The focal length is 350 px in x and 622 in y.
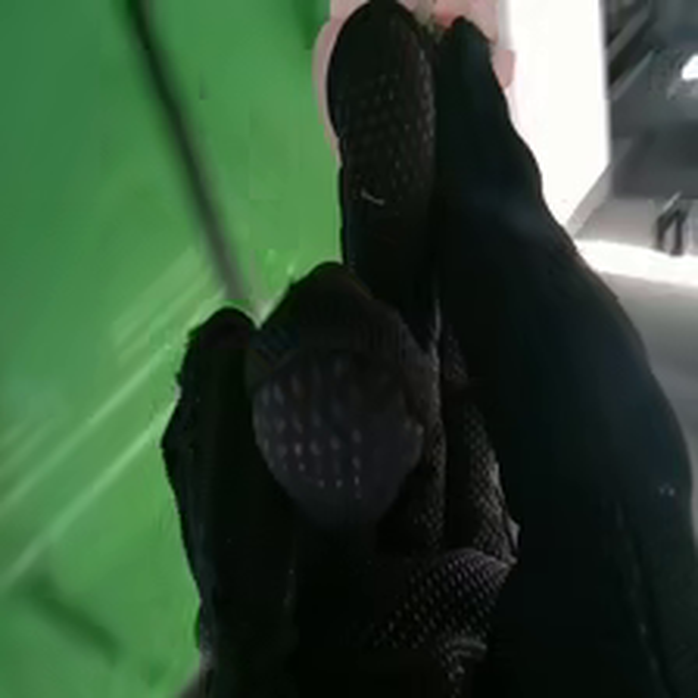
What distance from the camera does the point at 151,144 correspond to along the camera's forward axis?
92.7cm

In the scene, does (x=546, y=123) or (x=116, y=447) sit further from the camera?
(x=546, y=123)

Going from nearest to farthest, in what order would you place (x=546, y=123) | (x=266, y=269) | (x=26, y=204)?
(x=26, y=204), (x=266, y=269), (x=546, y=123)

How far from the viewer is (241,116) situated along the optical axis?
3.356 ft

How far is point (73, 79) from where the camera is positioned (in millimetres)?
833

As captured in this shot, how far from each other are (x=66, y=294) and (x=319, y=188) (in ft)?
2.35

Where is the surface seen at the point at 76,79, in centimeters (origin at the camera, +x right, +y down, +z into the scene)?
(-66.2, -36.1, 83.6)

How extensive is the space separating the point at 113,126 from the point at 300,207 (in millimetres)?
514

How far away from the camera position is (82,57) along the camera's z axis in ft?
2.74

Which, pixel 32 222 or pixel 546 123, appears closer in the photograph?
pixel 32 222

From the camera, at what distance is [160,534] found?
1.10 metres

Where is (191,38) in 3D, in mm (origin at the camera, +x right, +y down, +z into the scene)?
(-430, -463, 935)

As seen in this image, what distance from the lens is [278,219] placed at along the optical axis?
1.12 meters

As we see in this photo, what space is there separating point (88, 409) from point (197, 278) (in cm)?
35.0

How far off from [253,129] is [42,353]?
2.122 ft

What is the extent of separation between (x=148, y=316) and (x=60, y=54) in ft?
1.28

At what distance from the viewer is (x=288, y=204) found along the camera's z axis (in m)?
1.13

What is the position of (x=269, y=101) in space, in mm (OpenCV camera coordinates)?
(-249, -414, 1053)

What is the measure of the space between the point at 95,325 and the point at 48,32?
15.60 inches

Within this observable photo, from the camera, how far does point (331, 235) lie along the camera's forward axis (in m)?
1.22

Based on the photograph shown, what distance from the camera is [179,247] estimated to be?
1.00 m

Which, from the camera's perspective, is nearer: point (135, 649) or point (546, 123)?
point (135, 649)

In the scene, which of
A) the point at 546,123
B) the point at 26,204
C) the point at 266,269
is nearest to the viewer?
the point at 26,204
